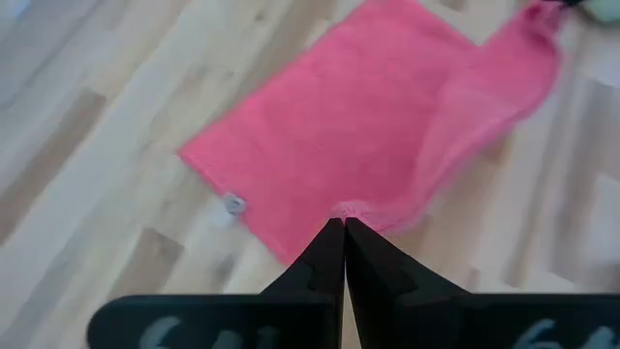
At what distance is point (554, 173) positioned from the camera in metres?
0.30

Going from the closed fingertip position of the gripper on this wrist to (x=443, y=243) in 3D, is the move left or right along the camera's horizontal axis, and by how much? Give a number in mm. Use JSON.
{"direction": "right", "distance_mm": 104}

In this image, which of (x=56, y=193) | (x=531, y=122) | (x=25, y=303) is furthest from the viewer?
(x=531, y=122)

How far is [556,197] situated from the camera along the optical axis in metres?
0.29

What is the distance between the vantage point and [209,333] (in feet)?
0.12

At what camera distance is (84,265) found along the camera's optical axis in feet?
0.82

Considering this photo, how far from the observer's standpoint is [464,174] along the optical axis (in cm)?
29.3

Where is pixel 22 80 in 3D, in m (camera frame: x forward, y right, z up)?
(0.290, -0.271, 0.090)

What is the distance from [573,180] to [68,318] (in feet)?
1.50

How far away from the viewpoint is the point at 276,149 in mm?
288

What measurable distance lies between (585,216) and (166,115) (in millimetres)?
403

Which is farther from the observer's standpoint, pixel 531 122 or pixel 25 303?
pixel 531 122

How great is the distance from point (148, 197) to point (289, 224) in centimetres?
12.3

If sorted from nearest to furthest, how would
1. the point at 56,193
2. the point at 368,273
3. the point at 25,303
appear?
the point at 368,273 → the point at 25,303 → the point at 56,193

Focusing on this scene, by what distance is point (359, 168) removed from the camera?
28.8 cm

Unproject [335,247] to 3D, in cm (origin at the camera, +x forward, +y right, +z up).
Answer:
(8.0, 0.6, -1.8)

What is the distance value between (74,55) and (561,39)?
511 millimetres

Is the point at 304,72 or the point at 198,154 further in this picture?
the point at 304,72

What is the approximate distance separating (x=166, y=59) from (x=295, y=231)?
0.691 ft

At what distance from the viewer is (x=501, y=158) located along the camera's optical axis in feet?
0.99

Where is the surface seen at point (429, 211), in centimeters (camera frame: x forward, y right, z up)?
(28.1, 10.5, -3.1)

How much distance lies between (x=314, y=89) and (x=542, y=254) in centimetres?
25.7

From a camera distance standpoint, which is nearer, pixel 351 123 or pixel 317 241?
pixel 317 241

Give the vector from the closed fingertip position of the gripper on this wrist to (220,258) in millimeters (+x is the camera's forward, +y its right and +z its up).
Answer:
(149, -86, -48)

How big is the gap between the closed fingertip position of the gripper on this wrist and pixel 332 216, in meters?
0.17

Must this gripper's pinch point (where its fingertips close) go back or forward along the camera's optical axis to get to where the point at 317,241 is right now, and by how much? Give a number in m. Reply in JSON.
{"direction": "back", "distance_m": 0.024}

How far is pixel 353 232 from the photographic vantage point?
9.3cm
